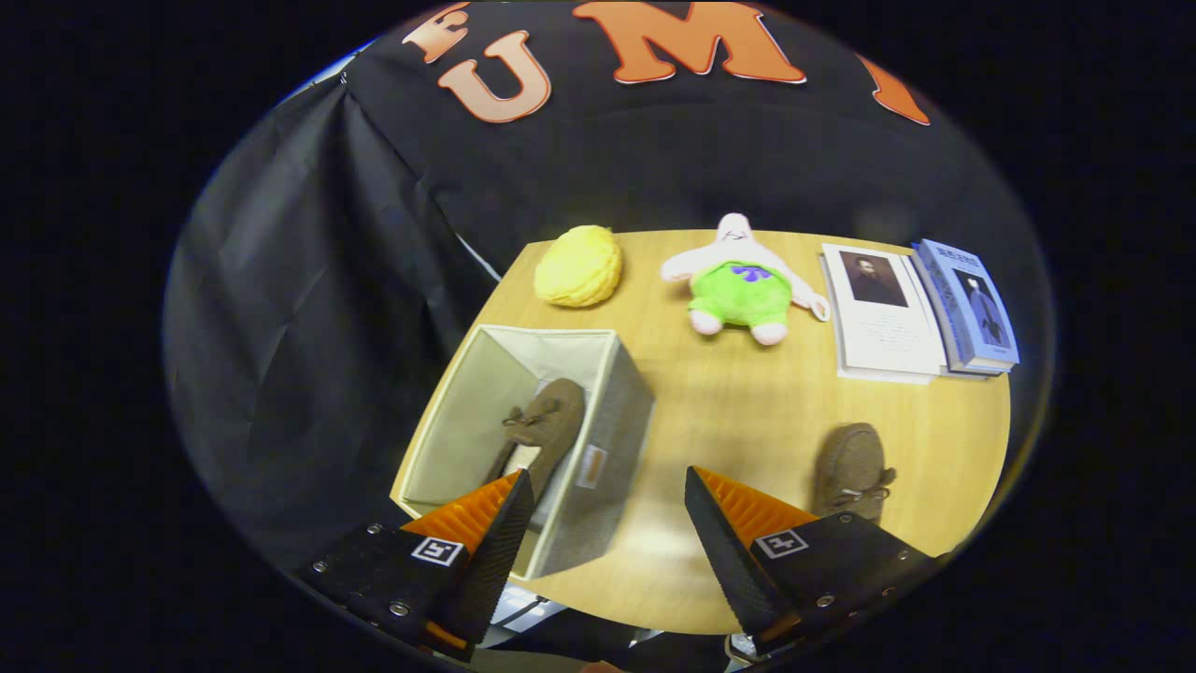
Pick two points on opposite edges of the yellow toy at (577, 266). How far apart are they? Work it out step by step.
True span ≈ 14.3 cm
Opposite edges: (537, 266), (621, 266)
Apparent span = 621 − 537 = 84 px
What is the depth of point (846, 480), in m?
0.205
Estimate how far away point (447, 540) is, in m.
0.071
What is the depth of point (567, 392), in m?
0.395
